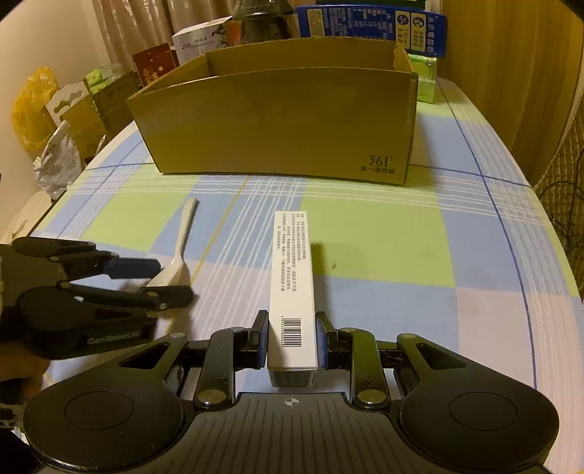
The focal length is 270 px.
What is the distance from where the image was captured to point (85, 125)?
89.3cm

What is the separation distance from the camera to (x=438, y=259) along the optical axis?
215 mm

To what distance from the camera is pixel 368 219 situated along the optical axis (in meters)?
0.26

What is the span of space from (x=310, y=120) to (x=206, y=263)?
17.0cm

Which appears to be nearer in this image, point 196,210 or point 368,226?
point 368,226

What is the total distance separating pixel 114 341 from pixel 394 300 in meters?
0.19

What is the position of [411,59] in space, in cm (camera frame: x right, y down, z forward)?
(21.9, -34.9, 36.8)

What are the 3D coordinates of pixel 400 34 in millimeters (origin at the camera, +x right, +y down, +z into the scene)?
(195, -388, 344)

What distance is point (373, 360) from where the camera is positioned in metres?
0.07

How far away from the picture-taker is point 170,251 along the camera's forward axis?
0.26 m

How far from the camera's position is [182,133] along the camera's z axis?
0.29 m

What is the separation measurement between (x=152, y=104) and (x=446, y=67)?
694 mm

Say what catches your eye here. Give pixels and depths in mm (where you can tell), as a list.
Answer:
- spoon (178, 247): 259 mm
- long white carton (292, 278): 152 mm
- blue package (371, 18)
- open brown cardboard box (276, 120): 255 mm

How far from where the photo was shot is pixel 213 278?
9.11 inches

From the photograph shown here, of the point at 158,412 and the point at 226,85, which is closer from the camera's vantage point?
the point at 158,412

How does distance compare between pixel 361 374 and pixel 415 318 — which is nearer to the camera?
pixel 361 374

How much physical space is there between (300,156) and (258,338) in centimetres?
22.9

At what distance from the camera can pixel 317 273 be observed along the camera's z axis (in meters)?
0.22
